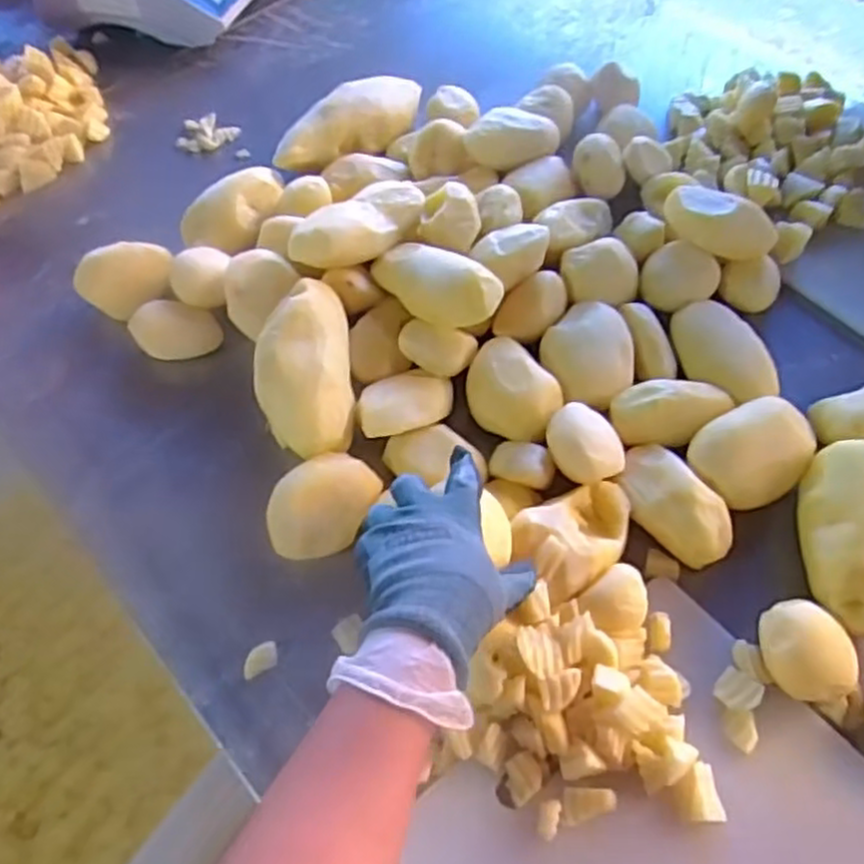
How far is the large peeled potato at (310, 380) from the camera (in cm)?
57.8
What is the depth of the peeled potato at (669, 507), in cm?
53.2
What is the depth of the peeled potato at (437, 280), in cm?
60.0
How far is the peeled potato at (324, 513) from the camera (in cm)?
54.3
